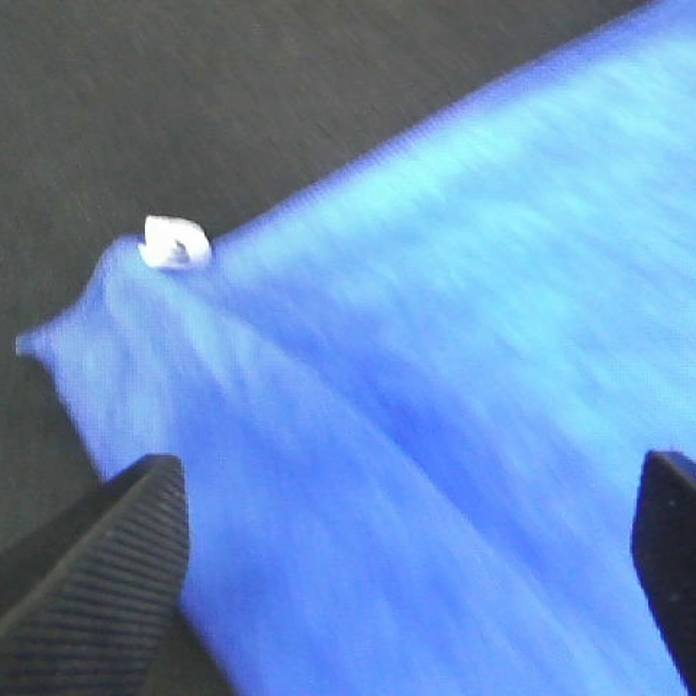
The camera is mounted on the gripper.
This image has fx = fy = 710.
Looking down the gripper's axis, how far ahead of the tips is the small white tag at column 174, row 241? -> Looks like 0.135 meters.
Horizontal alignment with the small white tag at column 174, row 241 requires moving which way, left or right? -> Left for the small white tag at column 174, row 241.
